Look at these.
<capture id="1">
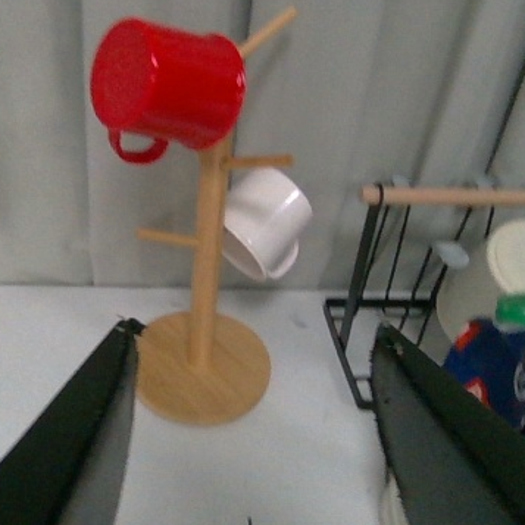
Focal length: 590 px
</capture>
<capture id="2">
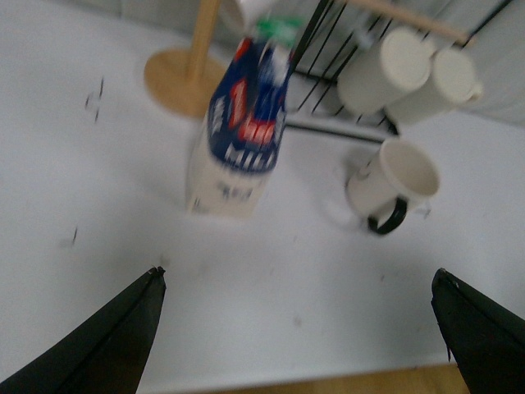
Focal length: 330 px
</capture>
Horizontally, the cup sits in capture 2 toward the right.
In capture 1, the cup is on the left.
